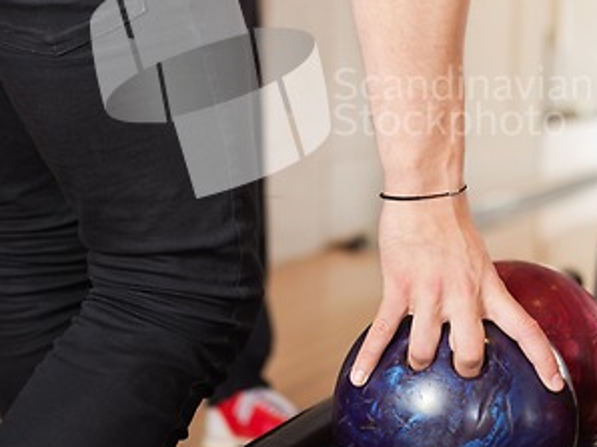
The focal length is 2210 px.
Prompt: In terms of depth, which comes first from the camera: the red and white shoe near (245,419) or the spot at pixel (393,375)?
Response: The spot at pixel (393,375)

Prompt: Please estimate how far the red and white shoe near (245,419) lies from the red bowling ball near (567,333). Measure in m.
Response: 1.211 meters

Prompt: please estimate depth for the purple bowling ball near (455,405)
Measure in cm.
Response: 185.8 centimeters

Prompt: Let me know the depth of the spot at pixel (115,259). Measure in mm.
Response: 1821 millimeters

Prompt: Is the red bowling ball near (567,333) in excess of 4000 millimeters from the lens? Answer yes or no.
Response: No

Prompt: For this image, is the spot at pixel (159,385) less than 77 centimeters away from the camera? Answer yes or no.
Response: No

